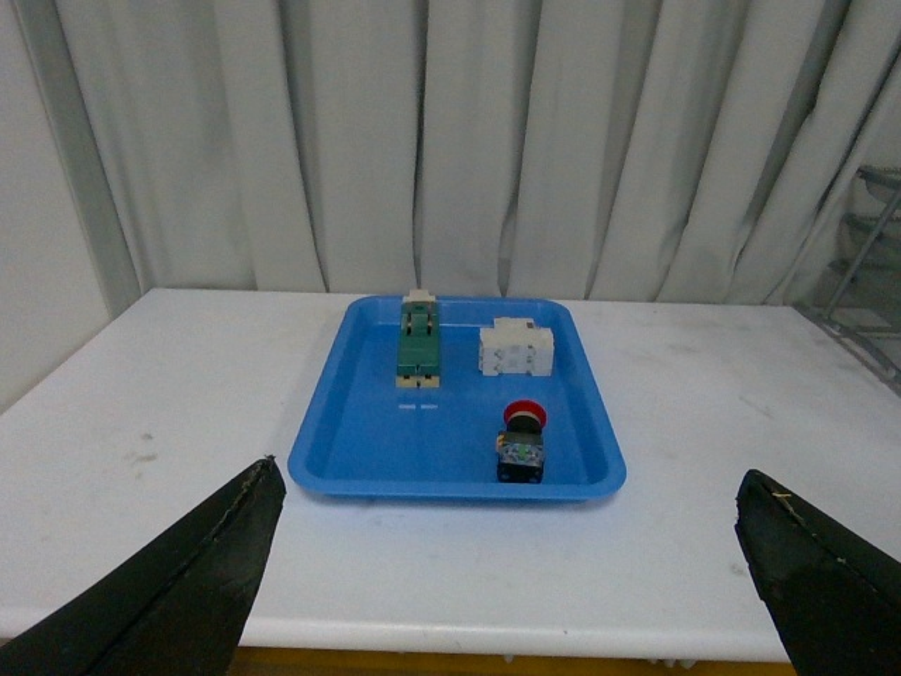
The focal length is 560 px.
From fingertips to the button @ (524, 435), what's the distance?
0.364 m
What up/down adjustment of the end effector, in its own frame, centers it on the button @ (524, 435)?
0.223 m down
